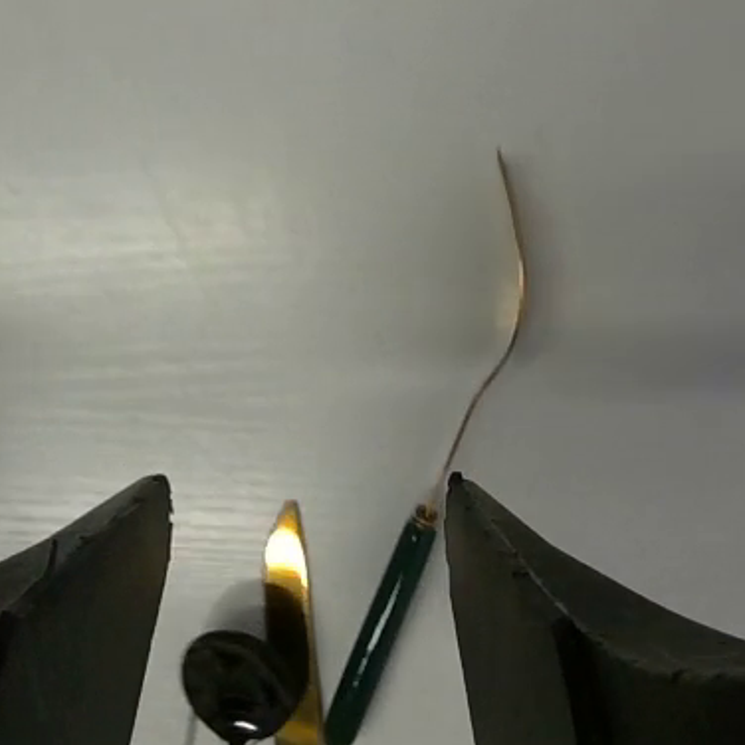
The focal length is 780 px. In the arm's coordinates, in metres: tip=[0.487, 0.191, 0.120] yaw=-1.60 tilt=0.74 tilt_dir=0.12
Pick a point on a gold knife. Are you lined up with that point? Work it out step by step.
Gold knife: at (290, 583)
Going straight down, the gripper lands at: (361, 417)
Gap right in the picture: about -0.023 m
Gap up in the picture: about -0.056 m
Picture right, in the arm's axes = (cos(yaw), sin(yaw)) = (cos(-1.60), sin(-1.60)) = (-0.029, -1.000)
Picture up, in the arm's axes = (-sin(yaw), cos(yaw)) = (1.000, -0.029)
Move = gap right * picture right + gap up * picture up = -0.023 * (-0.029, -1.000) + (-0.056) * (1.000, -0.029) = (-0.055, 0.025) m
Goal = tip + move = (0.487, 0.191) + (-0.055, 0.025) = (0.432, 0.216) m
Distance to move = sqrt((-0.055)^2 + 0.025^2) = 0.060 m
Lined up (within 0.02 m)? 0.060 >= 0.02, so no
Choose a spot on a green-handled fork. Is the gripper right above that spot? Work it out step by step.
Green-handled fork: at (381, 623)
Going straight down, the gripper lands at: (361, 417)
Gap right in the picture: about 0.007 m
Gap up in the picture: about -0.065 m
Picture right, in the arm's axes = (cos(yaw), sin(yaw)) = (cos(-1.60), sin(-1.60)) = (-0.029, -1.000)
Picture up, in the arm's axes = (-sin(yaw), cos(yaw)) = (1.000, -0.029)
Move = gap right * picture right + gap up * picture up = 0.007 * (-0.029, -1.000) + (-0.065) * (1.000, -0.029) = (-0.065, -0.005) m
Goal = tip + move = (0.487, 0.191) + (-0.065, -0.005) = (0.422, 0.186) m
Distance to move = sqrt((-0.065)^2 + (-0.005)^2) = 0.065 m
Lined up (within 0.02 m)? 0.065 >= 0.02, so no
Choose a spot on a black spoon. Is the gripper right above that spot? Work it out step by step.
Black spoon: at (238, 684)
Going straight down, the gripper lands at: (361, 417)
Gap right in the picture: about -0.037 m
Gap up in the picture: about -0.082 m
Picture right, in the arm's axes = (cos(yaw), sin(yaw)) = (cos(-1.60), sin(-1.60)) = (-0.029, -1.000)
Picture up, in the arm's axes = (-sin(yaw), cos(yaw)) = (1.000, -0.029)
Move = gap right * picture right + gap up * picture up = -0.037 * (-0.029, -1.000) + (-0.082) * (1.000, -0.029) = (-0.081, 0.039) m
Goal = tip + move = (0.487, 0.191) + (-0.081, 0.039) = (0.406, 0.230) m
Distance to move = sqrt((-0.081)^2 + 0.039^2) = 0.090 m
Lined up (within 0.02 m)? 0.090 >= 0.02, so no
